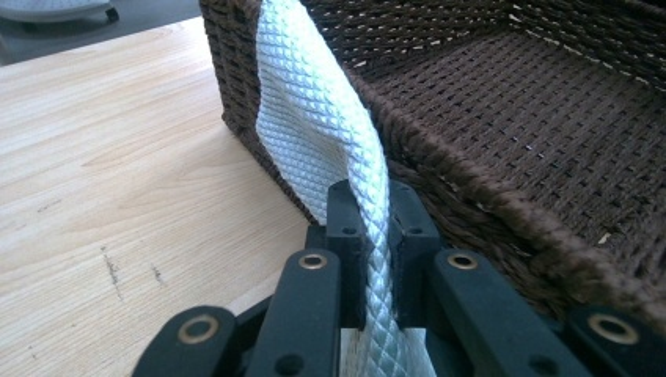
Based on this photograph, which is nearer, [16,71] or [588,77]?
[16,71]

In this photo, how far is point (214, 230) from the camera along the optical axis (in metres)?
0.220

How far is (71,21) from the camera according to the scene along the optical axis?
1574 millimetres

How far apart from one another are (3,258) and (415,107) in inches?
12.10

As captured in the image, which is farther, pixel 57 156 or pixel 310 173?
pixel 57 156

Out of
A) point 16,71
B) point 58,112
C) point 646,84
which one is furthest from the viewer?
point 646,84

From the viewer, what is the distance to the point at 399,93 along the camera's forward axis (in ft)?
1.030

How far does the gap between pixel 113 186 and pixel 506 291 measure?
0.849 feet

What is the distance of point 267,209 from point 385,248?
0.156 meters

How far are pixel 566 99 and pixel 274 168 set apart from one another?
290 mm

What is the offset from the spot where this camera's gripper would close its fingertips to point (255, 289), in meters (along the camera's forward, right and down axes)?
(0.082, -0.055, 0.051)

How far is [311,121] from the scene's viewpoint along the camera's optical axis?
0.334 ft

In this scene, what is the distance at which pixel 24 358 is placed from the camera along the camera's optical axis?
16.7cm

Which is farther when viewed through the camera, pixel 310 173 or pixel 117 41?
pixel 117 41

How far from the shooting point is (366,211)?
0.091m

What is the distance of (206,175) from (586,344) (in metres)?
0.240

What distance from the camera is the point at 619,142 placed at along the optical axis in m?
0.291

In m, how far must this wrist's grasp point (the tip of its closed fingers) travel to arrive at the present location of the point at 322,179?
0.024

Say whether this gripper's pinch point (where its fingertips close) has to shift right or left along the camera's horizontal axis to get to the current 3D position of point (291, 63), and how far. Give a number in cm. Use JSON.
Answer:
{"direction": "left", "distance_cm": 2.2}

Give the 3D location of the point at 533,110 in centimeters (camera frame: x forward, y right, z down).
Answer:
(31.2, 18.4, -7.2)

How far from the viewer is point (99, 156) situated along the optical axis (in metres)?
0.257

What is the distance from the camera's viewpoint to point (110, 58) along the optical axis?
1.133ft

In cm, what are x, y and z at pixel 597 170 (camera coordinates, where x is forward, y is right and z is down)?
(26.8, 20.9, -1.4)

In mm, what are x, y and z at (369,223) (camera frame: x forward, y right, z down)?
(89, 9, 9)

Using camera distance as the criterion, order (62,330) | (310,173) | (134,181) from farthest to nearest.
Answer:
(134,181) → (62,330) → (310,173)

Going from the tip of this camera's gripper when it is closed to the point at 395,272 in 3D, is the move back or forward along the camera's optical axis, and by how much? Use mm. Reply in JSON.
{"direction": "back", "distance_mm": 29}

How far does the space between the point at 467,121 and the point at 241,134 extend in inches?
7.52
